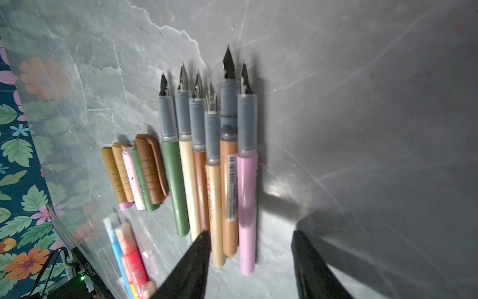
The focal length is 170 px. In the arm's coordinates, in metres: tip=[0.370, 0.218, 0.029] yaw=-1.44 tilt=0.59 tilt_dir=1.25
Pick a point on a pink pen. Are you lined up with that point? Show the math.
Pink pen: pixel (247, 207)
Going straight down, the gripper lands at: (257, 226)
Error right in the picture ~ -0.005 m
Error up in the picture ~ 0.014 m
Picture right, in the arm's axes = (cos(yaw), sin(yaw)) = (cos(-1.44), sin(-1.44)) = (0.130, -0.991)
Picture up, in the arm's axes = (-sin(yaw), cos(yaw)) = (0.991, 0.130)
Move = error right * picture right + error up * picture up = -0.005 * (0.130, -0.991) + 0.014 * (0.991, 0.130) = (0.013, 0.007) m
New position = tip + move = (0.370, 0.218) + (0.013, 0.007) = (0.383, 0.225) m
Distance to move = sqrt(0.013**2 + 0.007**2) = 0.015 m
Lined up (within 0.02 m)? 0.015 < 0.02, so yes
